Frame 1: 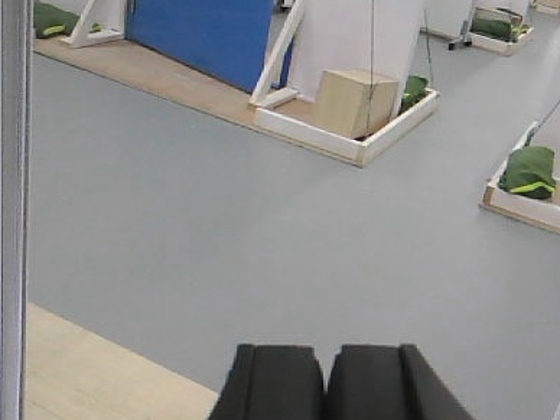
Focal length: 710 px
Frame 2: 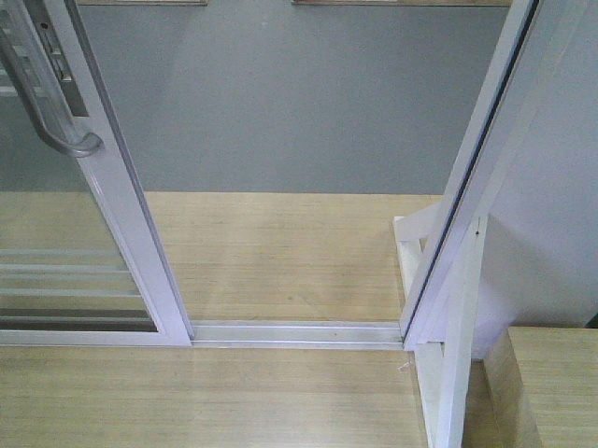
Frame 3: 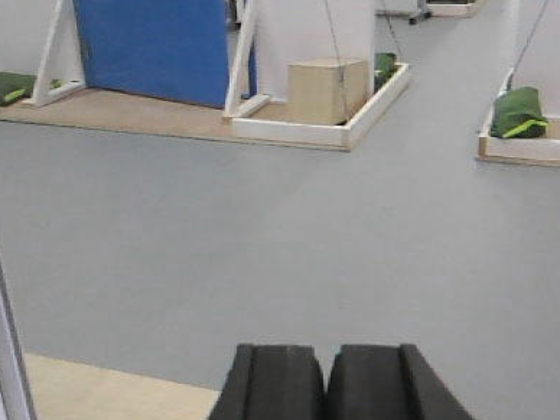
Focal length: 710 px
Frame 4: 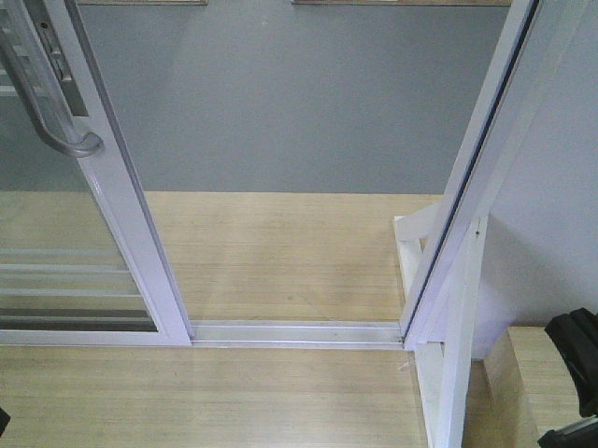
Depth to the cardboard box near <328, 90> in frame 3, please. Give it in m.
2.89 meters
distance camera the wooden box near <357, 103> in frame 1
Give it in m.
2.94 meters
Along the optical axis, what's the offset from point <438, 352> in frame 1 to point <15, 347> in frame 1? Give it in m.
-1.00 meters
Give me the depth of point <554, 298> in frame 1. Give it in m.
2.26 meters
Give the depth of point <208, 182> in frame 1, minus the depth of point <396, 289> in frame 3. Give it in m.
0.67 meters
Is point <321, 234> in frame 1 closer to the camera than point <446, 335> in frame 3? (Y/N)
N
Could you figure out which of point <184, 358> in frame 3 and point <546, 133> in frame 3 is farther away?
point <546, 133> in frame 3
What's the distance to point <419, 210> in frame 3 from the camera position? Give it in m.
2.35 meters
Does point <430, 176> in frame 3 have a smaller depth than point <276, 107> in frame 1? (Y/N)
Y
